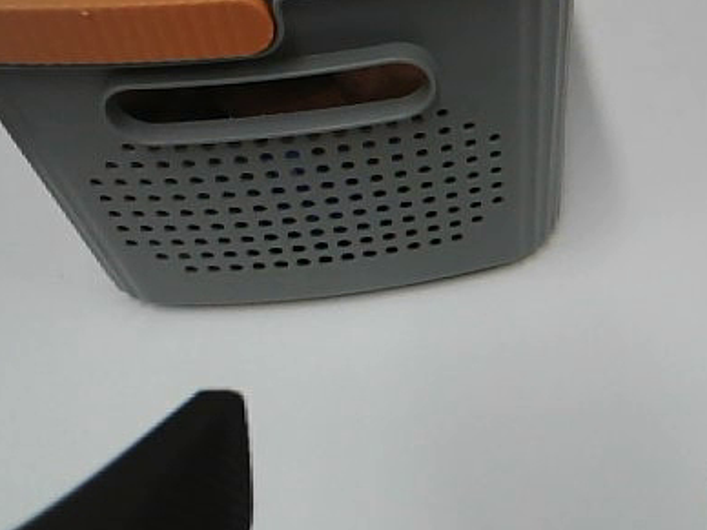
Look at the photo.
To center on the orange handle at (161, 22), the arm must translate left.
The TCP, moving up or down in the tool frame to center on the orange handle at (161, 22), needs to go 26 millimeters up.
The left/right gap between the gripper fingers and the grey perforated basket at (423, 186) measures 22 millimeters left.
